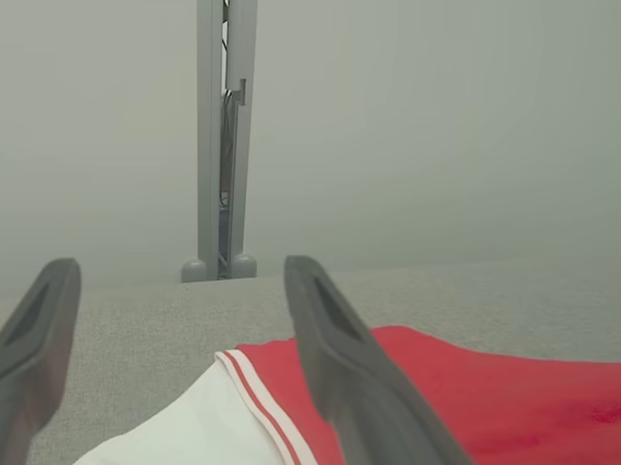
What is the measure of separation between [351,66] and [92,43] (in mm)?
340

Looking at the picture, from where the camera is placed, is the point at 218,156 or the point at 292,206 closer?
the point at 218,156

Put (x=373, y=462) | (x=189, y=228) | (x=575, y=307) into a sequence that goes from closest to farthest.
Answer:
(x=373, y=462), (x=575, y=307), (x=189, y=228)

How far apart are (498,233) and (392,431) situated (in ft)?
2.887

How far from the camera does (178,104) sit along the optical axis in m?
0.657

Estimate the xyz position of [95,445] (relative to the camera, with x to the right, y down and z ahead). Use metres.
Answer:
(-0.122, 0.124, 0.276)

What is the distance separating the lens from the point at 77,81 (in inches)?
23.66

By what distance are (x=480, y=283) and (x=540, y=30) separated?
0.429 metres

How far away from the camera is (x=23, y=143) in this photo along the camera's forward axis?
610 millimetres

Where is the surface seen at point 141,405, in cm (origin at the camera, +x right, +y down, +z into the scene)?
(-10.6, 11.0, 31.0)

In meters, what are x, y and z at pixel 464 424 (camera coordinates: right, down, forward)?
(0.073, 0.094, 0.271)

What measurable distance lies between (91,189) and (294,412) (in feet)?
1.647

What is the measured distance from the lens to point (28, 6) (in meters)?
0.547

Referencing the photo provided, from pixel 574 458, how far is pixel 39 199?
2.112 feet

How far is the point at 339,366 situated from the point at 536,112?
0.827m

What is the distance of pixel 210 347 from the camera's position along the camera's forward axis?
0.376 meters

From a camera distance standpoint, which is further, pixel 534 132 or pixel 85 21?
pixel 534 132

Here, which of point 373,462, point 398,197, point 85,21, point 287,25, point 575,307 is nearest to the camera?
point 373,462

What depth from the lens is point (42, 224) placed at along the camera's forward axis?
665mm

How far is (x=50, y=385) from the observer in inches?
2.96

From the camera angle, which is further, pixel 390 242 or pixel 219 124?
pixel 390 242

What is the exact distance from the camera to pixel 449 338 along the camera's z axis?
16.55 inches

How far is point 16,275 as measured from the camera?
0.683m
